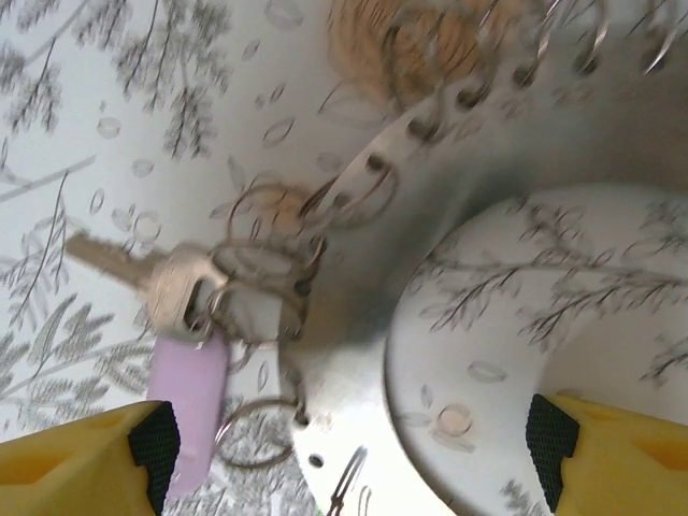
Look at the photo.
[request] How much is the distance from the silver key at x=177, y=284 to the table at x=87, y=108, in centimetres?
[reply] The distance is about 5.5 centimetres.
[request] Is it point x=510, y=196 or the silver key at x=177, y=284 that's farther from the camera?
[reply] The silver key at x=177, y=284 is farther.
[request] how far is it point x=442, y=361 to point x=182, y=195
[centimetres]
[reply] Best guess: 7.9 centimetres.
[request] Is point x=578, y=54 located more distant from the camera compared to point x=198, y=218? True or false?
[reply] False.
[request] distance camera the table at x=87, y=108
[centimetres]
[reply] Looks like 11.5 centimetres.
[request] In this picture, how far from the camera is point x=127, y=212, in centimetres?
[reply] Roughly 11.6 centimetres from the viewpoint.
